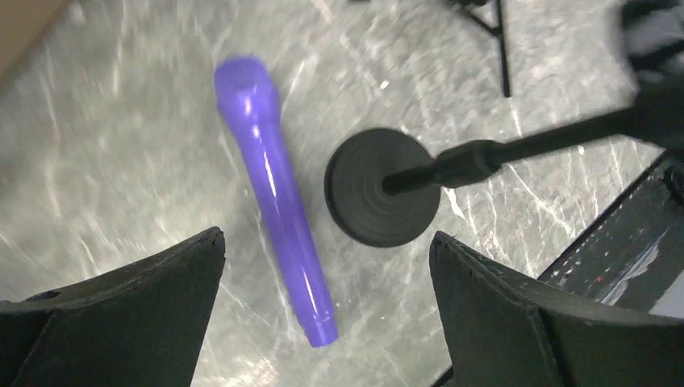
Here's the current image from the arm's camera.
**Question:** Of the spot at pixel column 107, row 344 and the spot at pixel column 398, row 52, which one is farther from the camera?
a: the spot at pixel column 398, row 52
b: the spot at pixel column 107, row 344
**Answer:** a: the spot at pixel column 398, row 52

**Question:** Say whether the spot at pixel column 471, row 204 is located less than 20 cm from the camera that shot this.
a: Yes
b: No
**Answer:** b: No

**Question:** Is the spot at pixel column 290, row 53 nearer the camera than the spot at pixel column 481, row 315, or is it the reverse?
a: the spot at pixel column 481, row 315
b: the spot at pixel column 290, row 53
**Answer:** a: the spot at pixel column 481, row 315

